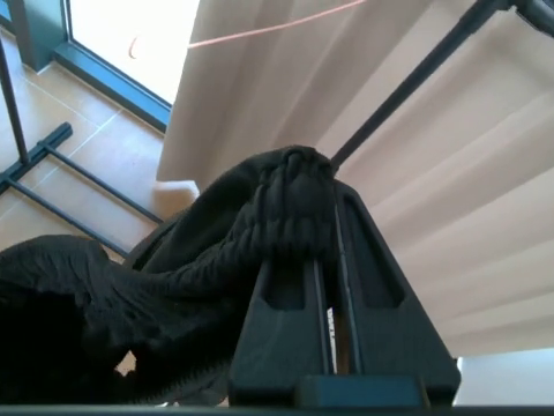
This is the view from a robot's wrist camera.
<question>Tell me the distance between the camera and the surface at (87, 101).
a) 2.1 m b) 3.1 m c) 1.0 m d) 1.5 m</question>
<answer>d) 1.5 m</answer>
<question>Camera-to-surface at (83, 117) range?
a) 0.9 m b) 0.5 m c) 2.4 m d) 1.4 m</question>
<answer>d) 1.4 m</answer>
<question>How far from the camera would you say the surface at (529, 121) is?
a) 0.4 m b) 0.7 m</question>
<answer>b) 0.7 m</answer>
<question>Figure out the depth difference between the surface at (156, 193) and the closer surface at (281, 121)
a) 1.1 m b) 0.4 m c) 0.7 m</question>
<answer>b) 0.4 m</answer>
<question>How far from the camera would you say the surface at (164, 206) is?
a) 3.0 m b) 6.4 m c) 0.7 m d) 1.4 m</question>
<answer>d) 1.4 m</answer>
